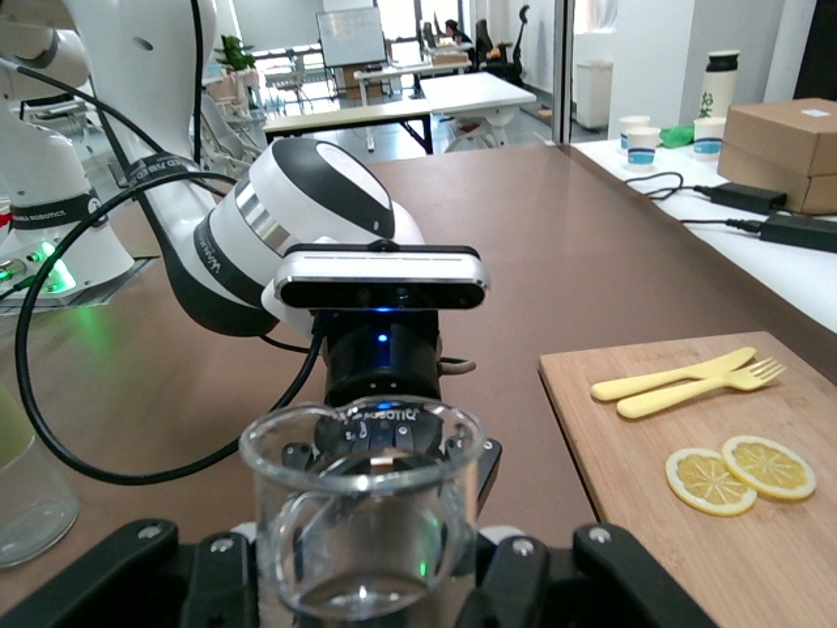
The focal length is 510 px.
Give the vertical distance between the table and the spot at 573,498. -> Its height is 0.0 cm.
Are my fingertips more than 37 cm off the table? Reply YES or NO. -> NO.
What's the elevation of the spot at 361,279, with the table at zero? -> Its height is 22.1 cm.
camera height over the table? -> It's 31.9 cm up.
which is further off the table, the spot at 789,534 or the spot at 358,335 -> The spot at 358,335 is higher.
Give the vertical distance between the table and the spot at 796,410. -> It's 1.6 cm up.
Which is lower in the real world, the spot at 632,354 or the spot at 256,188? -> The spot at 632,354 is lower.
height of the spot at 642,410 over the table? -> It's 2.3 cm up.
